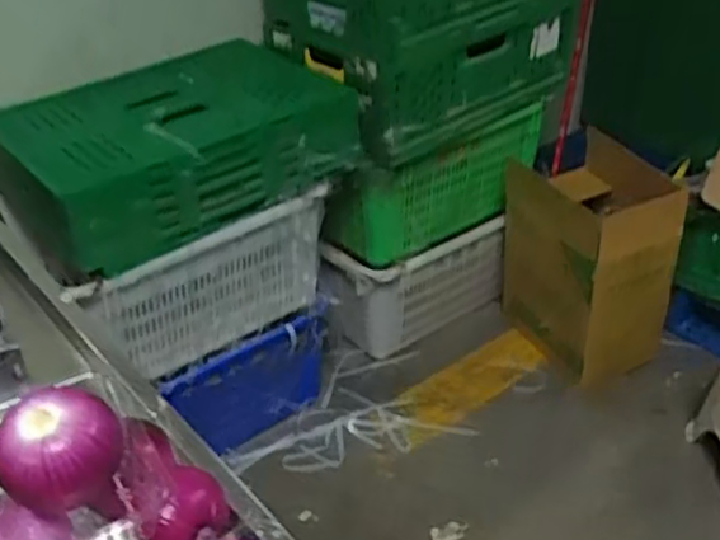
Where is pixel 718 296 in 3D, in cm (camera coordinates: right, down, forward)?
(85.1, 6.4, 204.5)

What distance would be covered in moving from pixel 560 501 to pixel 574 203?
69.1 centimetres

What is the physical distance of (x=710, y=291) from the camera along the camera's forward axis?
2041 millimetres

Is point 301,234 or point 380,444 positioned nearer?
point 301,234

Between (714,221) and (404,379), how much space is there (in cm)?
81.6

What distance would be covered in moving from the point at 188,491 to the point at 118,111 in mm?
899

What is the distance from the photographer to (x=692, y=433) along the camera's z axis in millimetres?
1914

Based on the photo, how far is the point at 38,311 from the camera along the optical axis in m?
0.948

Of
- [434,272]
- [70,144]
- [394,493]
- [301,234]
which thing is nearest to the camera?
[70,144]

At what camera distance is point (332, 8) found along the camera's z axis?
1597 millimetres

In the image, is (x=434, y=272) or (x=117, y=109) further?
(x=434, y=272)

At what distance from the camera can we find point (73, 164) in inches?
51.91

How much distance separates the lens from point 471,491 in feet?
5.780

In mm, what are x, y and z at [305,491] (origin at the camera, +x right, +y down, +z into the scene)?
(-112, 455, 1750)

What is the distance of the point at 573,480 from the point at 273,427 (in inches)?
25.15

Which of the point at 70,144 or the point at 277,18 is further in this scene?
the point at 277,18

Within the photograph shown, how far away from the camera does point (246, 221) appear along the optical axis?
1504 millimetres

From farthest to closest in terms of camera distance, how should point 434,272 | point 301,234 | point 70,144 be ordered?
point 434,272 > point 301,234 > point 70,144

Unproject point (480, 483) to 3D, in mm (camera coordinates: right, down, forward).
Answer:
(250, 442, 1768)

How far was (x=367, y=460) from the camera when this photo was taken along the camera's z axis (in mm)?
1838

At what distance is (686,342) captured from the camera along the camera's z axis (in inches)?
83.27

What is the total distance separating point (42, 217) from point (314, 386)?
740mm

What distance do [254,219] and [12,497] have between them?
0.927 meters
